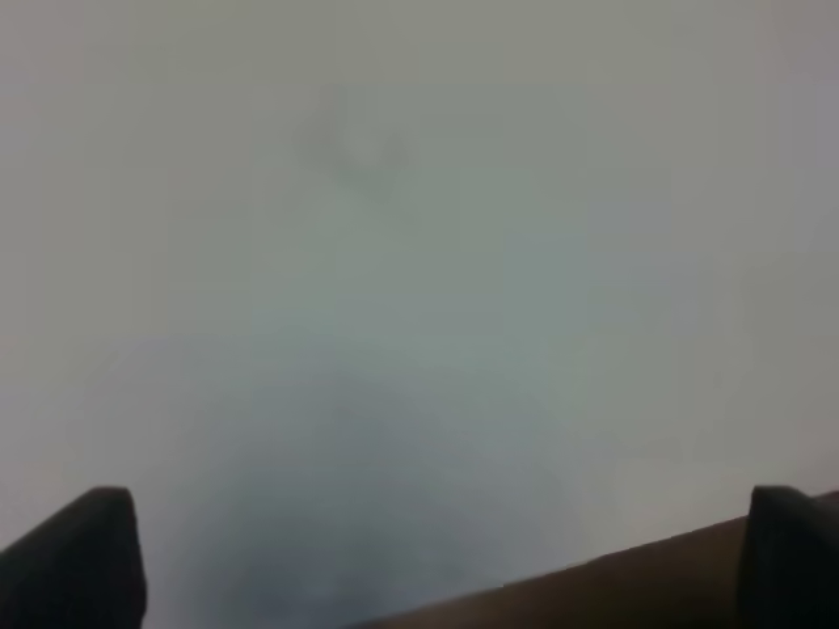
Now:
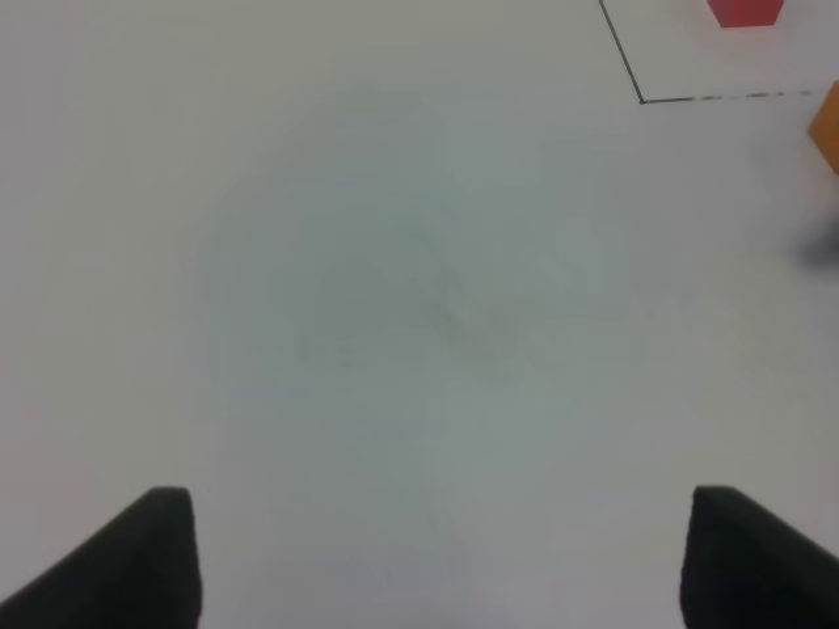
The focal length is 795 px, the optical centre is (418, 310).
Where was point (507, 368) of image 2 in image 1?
[420, 232]
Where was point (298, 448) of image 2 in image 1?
[205, 352]
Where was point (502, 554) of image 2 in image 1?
[432, 433]
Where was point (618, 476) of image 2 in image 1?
[542, 336]
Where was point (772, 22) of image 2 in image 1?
out of view
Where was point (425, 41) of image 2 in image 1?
out of view
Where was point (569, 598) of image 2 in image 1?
[501, 466]
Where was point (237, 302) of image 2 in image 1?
[106, 188]
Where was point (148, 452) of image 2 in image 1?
[40, 377]
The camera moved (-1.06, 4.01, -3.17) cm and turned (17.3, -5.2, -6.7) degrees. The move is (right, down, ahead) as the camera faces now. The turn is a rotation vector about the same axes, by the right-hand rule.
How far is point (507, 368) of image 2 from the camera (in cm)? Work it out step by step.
In image 1: (420, 232)
Lens distortion: small
Without the rotation = (420, 232) rotated by (-17.3, 5.2, 6.7) degrees = (488, 480)
Parallax in y = 480 - 368 = 112 px
Pixels from centre = 480 - 310 = 170 px
Depth = (focal length · move down - pixels from centre · move ahead) / parallax = (795 · 4.01 - 170 · (-3.17)) / 112 = (3187.95 - (-538.9)) / 112 = 3726.85 / 112 = 33.3 cm
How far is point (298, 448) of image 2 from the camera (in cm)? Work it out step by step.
In image 1: (205, 352)
Lens distortion: small
Without the rotation = (205, 352) rotated by (-17.3, 5.2, 6.7) degrees = (253, 578)
Parallax in y = 578 - 448 = 130 px
Pixels from centre = 578 - 310 = 268 px
Depth = (focal length · move down - pixels from centre · move ahead) / parallax = (795 · 4.01 - 268 · (-3.17)) / 130 = (3187.95 - (-849.56)) / 130 = 4037.51 / 130 = 31.1 cm
